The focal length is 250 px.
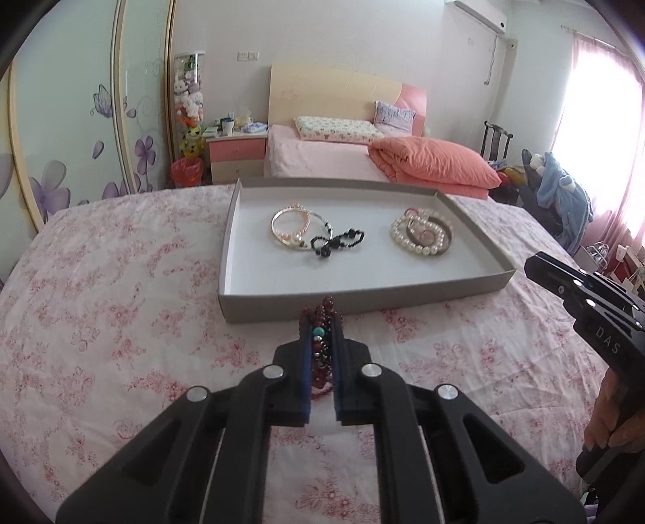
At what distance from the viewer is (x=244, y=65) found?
146.8 cm

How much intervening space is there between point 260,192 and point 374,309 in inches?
8.69

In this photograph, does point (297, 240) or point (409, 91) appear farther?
point (409, 91)

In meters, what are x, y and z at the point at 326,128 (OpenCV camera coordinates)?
(0.033, -0.973, 1.605)

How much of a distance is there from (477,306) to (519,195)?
2355mm

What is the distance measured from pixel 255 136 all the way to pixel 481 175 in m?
1.54

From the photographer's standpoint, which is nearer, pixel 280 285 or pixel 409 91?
pixel 280 285

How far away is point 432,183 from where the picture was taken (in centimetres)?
113.6

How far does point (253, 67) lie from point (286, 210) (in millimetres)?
2004

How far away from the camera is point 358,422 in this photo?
6.7cm

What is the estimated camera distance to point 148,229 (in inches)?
10.45

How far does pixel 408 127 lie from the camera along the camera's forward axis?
193.7 cm

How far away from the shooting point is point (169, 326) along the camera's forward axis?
0.17 meters

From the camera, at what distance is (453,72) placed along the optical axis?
5.739 ft

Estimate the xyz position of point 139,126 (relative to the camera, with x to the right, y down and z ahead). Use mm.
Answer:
(-1182, -887, 1094)

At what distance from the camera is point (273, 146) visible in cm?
148.9
